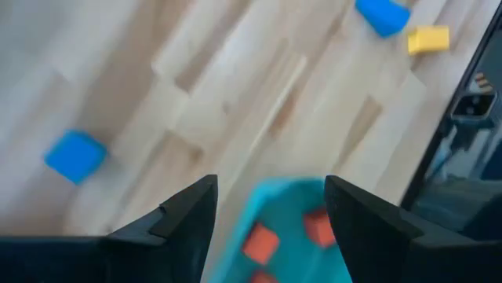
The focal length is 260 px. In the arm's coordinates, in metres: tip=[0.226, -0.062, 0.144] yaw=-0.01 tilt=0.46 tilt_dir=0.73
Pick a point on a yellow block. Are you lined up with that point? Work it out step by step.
Yellow block: at (429, 38)
Going straight down, the gripper lands at: (208, 156)
Gap right in the picture ≈ 0.295 m
Gap up in the picture ≈ 0.151 m
Picture right, in the arm's axes = (cos(yaw), sin(yaw)) = (cos(-0.01), sin(-0.01)) = (1.000, -0.010)
Picture up, in the arm's axes = (-sin(yaw), cos(yaw)) = (0.010, 1.000)
Move = gap right × picture right + gap up × picture up = 0.295 × (1.000, -0.010) + 0.151 × (0.010, 1.000) = (0.297, 0.148) m
Target = tip + move = (0.226, -0.062) + (0.297, 0.148) = (0.523, 0.086) m
Distance to move = √(0.297² + 0.148²) = 0.332 m
Lined up (within 0.02 m)? 0.332 ≥ 0.02, so no
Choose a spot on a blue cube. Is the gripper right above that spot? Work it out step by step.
Blue cube: at (75, 156)
Going straight down, the gripper lands at: (208, 156)
Gap right in the picture ≈ -0.109 m
Gap up in the picture ≈ 0.006 m
Picture right, in the arm's axes = (cos(yaw), sin(yaw)) = (cos(-0.01), sin(-0.01)) = (1.000, -0.010)
Picture up, in the arm's axes = (-sin(yaw), cos(yaw)) = (0.010, 1.000)
Move = gap right × picture right + gap up × picture up = -0.109 × (1.000, -0.010) + 0.006 × (0.010, 1.000) = (-0.109, 0.007) m
Target = tip + move = (0.226, -0.062) + (-0.109, 0.007) = (0.117, -0.055) m
Distance to move = √((-0.109)² + 0.007²) = 0.109 m
Lined up (within 0.02 m)? 0.109 ≥ 0.02, so no
